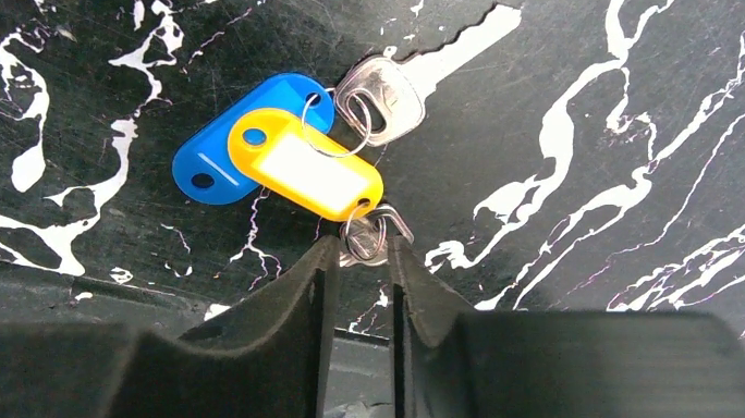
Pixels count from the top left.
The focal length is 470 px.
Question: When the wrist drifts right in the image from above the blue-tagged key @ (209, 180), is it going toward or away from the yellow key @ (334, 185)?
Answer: Toward

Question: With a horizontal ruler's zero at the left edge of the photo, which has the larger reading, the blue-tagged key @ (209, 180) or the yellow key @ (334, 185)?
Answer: The yellow key

